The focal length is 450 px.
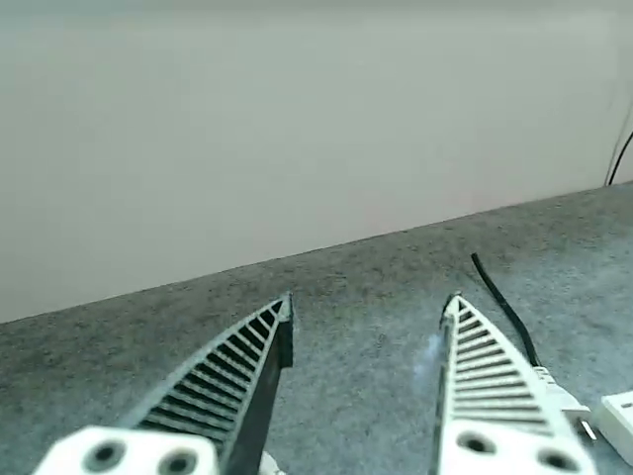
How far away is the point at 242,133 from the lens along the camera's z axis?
348 mm

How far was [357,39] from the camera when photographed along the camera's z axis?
13.92 inches

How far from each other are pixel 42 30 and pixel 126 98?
0.060 m

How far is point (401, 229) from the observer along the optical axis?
1.487ft

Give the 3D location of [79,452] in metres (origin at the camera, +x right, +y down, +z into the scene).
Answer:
(-0.036, 0.033, 0.068)

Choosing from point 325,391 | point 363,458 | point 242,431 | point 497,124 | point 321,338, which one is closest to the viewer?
point 242,431

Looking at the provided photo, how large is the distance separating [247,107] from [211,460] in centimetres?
30.7

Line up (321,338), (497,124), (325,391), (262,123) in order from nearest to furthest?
1. (325,391)
2. (321,338)
3. (262,123)
4. (497,124)

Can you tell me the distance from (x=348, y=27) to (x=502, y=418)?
1.081 feet

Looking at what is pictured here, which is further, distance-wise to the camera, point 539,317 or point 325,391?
point 539,317

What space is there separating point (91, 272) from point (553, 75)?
465 mm

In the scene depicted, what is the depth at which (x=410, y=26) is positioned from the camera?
367 mm

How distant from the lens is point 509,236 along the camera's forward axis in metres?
0.436

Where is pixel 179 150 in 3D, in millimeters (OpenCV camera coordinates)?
(-102, -65, 334)

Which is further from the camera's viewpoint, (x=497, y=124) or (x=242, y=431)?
(x=497, y=124)

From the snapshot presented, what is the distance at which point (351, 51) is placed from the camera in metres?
0.356

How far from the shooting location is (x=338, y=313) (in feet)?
1.088

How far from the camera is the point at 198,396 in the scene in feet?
0.289

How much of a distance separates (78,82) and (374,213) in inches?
10.40

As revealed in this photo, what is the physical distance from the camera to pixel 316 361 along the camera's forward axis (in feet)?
0.938

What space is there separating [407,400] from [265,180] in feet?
0.672

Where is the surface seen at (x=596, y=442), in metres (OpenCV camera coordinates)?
(0.142, 0.104, 0.226)

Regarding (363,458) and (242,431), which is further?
(363,458)
